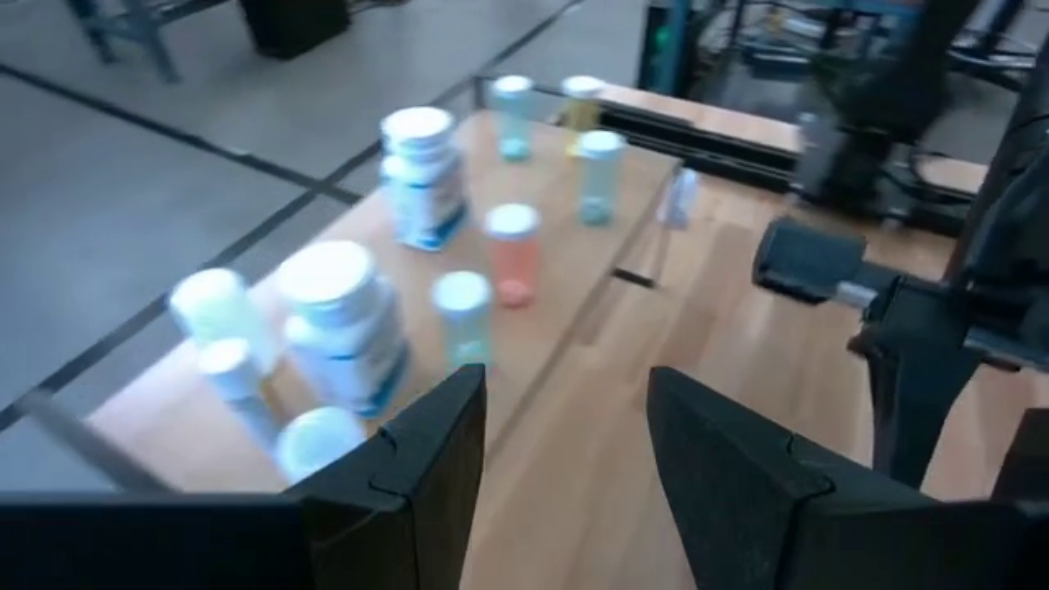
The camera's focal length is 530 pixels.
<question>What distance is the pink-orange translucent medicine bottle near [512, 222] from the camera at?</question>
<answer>288 millimeters</answer>
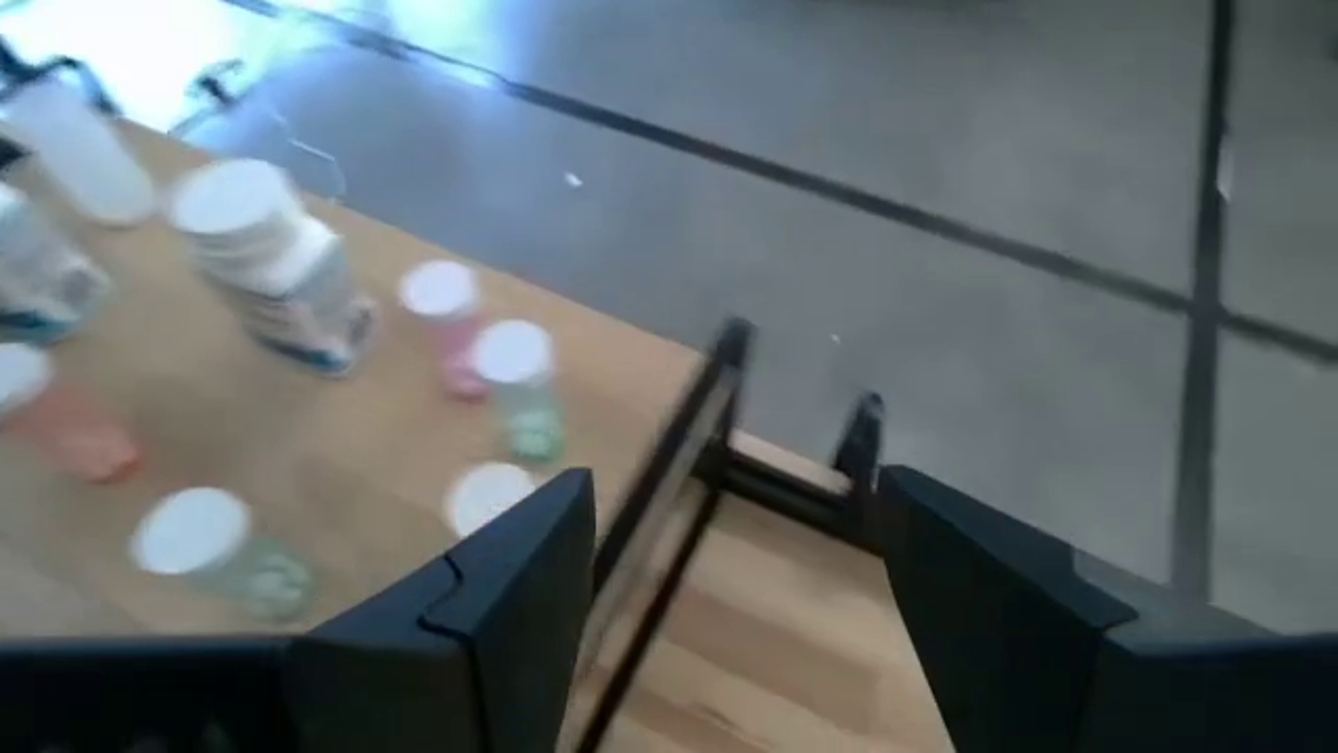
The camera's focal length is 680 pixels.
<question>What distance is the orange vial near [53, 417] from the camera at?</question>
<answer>230 millimeters</answer>
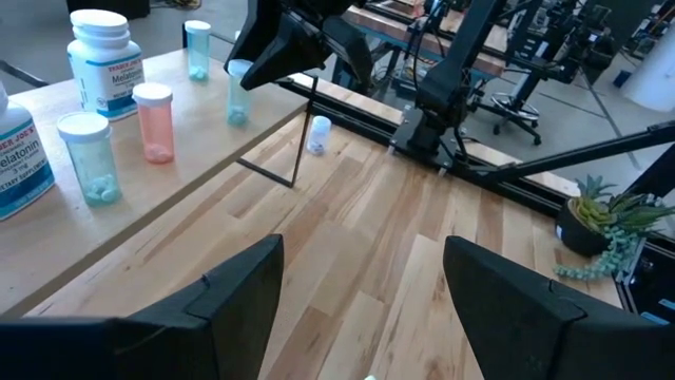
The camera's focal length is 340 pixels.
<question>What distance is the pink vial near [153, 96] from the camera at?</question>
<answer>249 millimeters</answer>
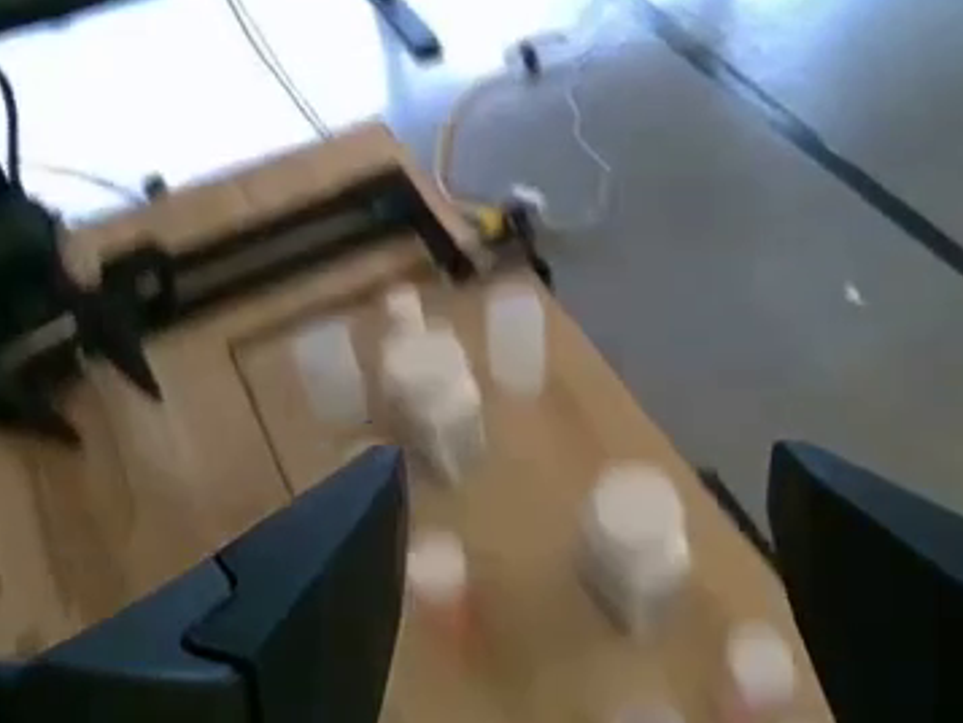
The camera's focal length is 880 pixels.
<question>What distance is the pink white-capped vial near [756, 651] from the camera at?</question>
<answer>358 millimeters</answer>
